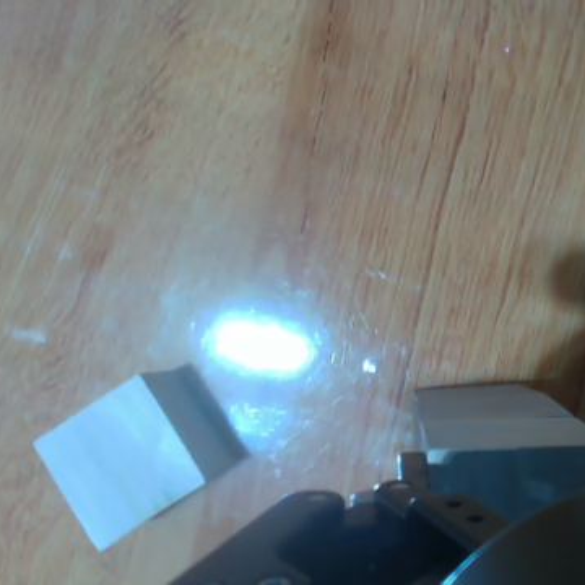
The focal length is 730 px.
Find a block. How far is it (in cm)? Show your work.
Location: (142, 447)
Opposite edges: (65, 497), (214, 401)
Size in the image = √((214 − 65)² + (497 − 401)²) = 177 px
Actual size ≈ 7.4 cm
Distance = focal length × actual size / size in the image = 730 × 7.4 / 177 = 30.5 cm
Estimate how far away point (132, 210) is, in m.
0.339
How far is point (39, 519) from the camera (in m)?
0.333
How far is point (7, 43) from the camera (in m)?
0.343
